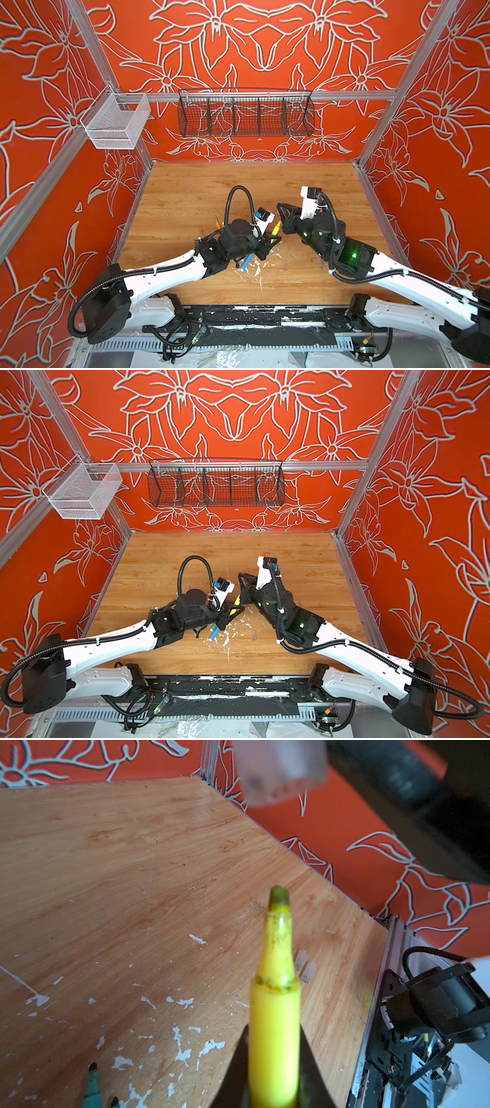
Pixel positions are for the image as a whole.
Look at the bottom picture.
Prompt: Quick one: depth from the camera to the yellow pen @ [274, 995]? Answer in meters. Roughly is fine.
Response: 0.06 m

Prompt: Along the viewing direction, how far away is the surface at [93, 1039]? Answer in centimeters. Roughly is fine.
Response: 24 cm

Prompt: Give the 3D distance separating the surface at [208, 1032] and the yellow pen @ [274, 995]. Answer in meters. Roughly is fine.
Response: 0.24 m

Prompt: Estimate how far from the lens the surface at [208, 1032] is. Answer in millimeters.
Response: 268 mm

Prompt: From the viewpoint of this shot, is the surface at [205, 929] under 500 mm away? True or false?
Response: True

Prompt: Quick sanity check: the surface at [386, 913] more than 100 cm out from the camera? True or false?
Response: False

